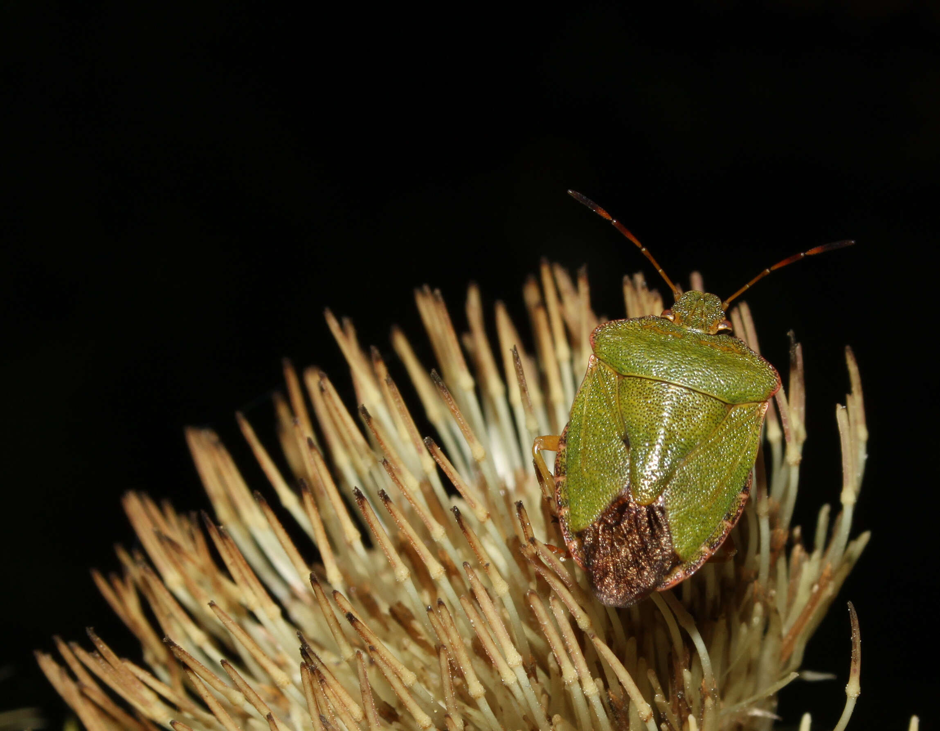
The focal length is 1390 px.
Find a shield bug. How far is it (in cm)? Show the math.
Pixel: (660, 442)
Endpoints: (609, 602), (705, 292)
Size in pixels = √((705 − 609)² + (602 − 292)²) = 325 px
Physical size ≈ 1.2 cm
Depth = focal length × physical size ÷ size in pixels = 1390 × 1.2 ÷ 325 = 5.1 cm
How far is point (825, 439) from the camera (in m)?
0.074
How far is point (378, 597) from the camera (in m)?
0.060
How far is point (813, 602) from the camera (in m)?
0.057
